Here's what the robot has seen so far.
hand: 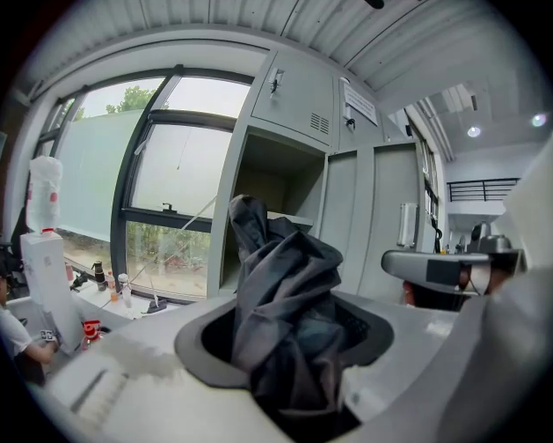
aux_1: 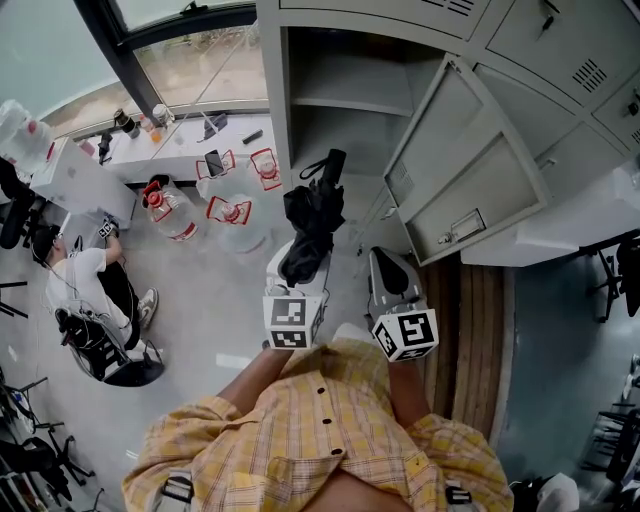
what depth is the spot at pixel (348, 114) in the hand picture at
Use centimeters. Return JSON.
{"result_cm": 38.9}
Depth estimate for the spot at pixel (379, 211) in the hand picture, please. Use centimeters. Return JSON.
{"result_cm": 25.3}
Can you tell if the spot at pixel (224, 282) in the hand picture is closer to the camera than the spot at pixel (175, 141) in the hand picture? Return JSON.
{"result": true}
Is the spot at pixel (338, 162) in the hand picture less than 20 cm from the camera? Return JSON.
{"result": false}
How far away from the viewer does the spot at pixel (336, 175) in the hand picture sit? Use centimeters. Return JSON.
{"result_cm": 34.8}
